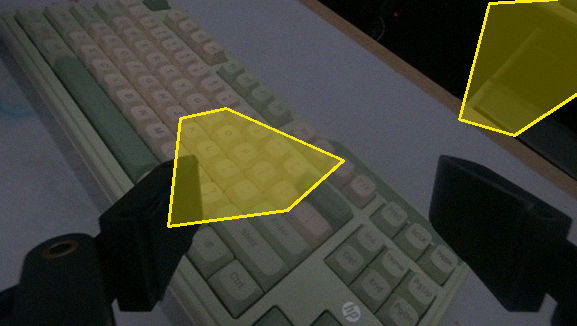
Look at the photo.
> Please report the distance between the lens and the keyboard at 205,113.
about 8.6 inches
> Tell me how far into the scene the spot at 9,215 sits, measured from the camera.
about 6.6 inches
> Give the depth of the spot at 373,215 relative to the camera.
about 7.9 inches
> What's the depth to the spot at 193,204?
about 3.7 inches
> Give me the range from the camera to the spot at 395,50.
about 74.0 inches
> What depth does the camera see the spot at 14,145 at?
about 7.7 inches
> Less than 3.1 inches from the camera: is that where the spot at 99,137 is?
no
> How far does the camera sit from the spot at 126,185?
about 6.9 inches
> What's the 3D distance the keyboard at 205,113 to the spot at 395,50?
about 75.7 inches
